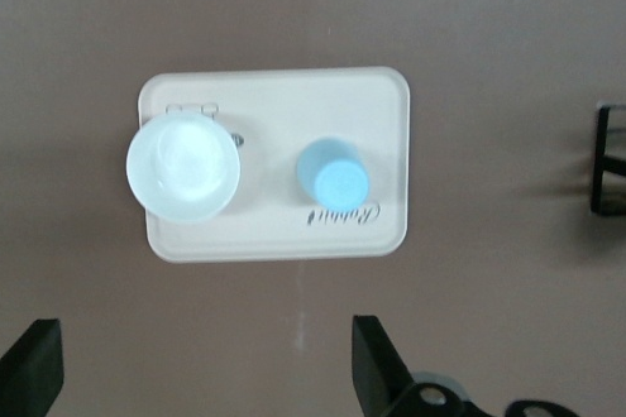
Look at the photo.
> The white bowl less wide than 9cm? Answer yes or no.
no
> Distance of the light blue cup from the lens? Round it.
48cm
